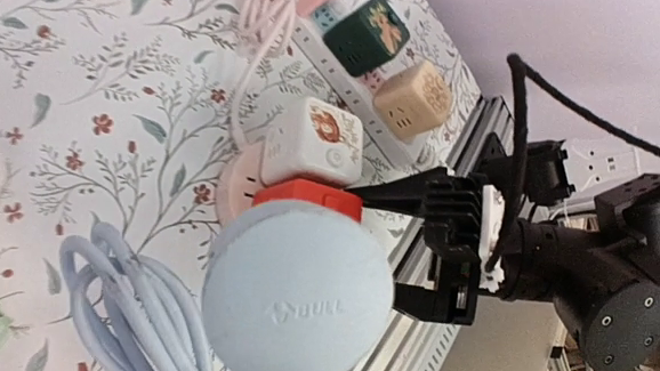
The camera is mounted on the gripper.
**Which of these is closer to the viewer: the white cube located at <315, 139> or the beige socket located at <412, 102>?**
The white cube

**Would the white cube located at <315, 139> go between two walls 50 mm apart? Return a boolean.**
False

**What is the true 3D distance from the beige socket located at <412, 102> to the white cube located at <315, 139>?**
14.9 cm

